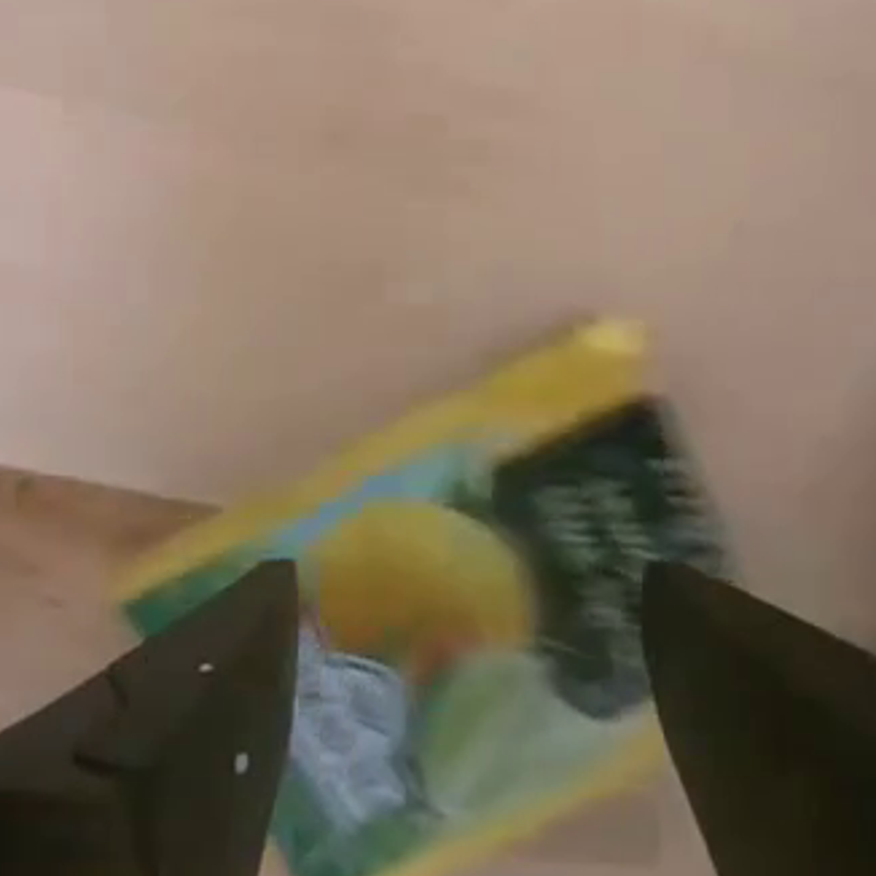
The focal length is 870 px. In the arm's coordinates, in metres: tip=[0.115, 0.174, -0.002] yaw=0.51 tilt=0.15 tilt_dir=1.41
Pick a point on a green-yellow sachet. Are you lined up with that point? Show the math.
Green-yellow sachet: pixel (420, 643)
Going straight down, the gripper lands at: (468, 562)
Offset right in the picture: about -0.007 m
Offset up in the picture: about -0.012 m
Picture right, in the arm's axes = (cos(yaw), sin(yaw)) = (cos(0.51), sin(0.51)) = (0.873, 0.488)
Picture up, in the arm's axes = (-sin(yaw), cos(yaw)) = (-0.488, 0.873)
Move = offset right * picture right + offset up * picture up = -0.007 * (0.873, 0.488) + (-0.012) * (-0.488, 0.873) = (0.000, -0.014) m
Target = tip + move = (0.115, 0.174) + (0.000, -0.014) = (0.115, 0.160) m
Length of the move = sqrt(0.000^2 + (-0.014)^2) = 0.014 m
Lined up (within 0.02 m)? 0.014 < 0.02, so yes
